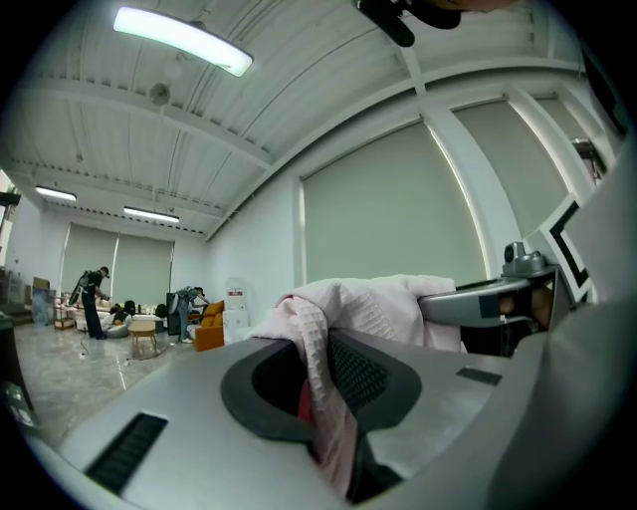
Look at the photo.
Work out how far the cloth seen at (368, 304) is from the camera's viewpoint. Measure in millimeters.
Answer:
115 mm
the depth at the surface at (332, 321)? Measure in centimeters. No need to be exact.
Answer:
10 cm
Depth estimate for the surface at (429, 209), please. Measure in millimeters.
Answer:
948 mm
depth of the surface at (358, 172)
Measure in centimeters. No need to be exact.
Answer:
137 cm
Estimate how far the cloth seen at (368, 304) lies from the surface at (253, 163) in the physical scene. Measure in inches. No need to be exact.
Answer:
98 in
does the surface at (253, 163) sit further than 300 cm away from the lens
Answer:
nope
